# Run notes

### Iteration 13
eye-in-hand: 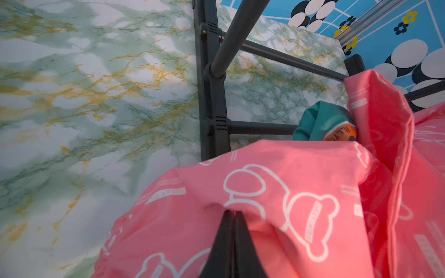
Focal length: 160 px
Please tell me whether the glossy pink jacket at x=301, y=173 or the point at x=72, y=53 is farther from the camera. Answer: The point at x=72, y=53.
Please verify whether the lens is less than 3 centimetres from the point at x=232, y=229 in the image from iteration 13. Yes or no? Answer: No.
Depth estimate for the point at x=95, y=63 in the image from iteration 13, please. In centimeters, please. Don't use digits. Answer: Twenty centimetres.

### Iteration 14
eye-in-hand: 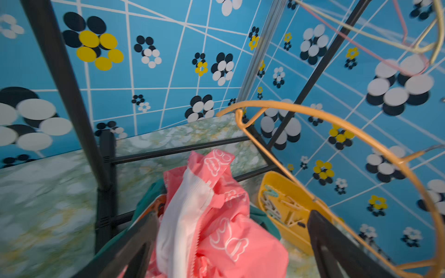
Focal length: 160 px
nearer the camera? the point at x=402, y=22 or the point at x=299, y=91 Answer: The point at x=402, y=22.

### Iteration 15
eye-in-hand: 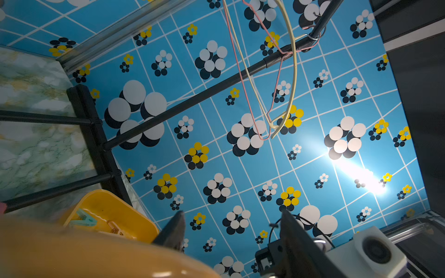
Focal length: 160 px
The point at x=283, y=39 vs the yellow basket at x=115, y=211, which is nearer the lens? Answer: The yellow basket at x=115, y=211.
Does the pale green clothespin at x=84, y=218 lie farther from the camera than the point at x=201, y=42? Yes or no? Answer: No.
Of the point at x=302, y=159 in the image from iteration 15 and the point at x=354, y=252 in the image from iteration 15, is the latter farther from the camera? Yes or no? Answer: No.
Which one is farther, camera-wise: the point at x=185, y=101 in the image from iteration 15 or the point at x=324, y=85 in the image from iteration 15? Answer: The point at x=324, y=85 in the image from iteration 15.
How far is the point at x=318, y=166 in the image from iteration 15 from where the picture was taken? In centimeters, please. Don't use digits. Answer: Fifty-six centimetres.
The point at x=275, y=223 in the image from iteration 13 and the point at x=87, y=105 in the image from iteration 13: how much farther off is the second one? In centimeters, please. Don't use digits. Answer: Ten centimetres.
